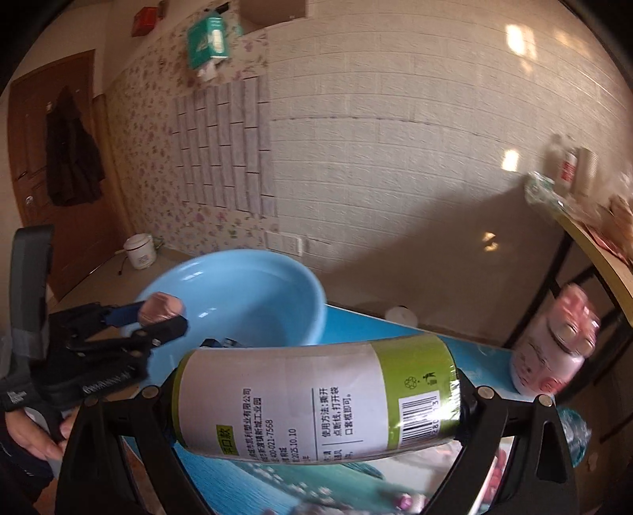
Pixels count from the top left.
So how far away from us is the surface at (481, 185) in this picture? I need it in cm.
58.1

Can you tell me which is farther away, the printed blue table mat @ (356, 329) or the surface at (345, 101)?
surface at (345, 101)

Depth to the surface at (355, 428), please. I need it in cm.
6.5

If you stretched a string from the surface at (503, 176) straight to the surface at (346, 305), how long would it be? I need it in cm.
83.3

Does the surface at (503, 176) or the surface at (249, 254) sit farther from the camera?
surface at (503, 176)

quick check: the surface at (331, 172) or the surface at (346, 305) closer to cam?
surface at (331, 172)

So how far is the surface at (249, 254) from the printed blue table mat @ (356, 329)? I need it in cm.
19.7

